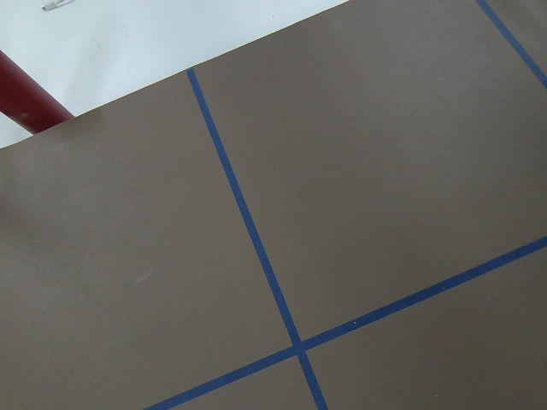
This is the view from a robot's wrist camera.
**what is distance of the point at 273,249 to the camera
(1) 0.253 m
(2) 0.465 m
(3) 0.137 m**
2

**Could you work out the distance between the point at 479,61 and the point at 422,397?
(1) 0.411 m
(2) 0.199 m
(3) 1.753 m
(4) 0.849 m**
1

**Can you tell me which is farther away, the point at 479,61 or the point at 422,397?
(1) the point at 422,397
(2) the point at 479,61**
2

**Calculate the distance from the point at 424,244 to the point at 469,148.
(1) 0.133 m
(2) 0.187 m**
1

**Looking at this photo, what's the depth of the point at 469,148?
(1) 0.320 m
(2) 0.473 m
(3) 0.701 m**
2

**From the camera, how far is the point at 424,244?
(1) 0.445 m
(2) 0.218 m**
1

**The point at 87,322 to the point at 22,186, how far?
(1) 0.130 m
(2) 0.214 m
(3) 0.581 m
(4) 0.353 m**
2

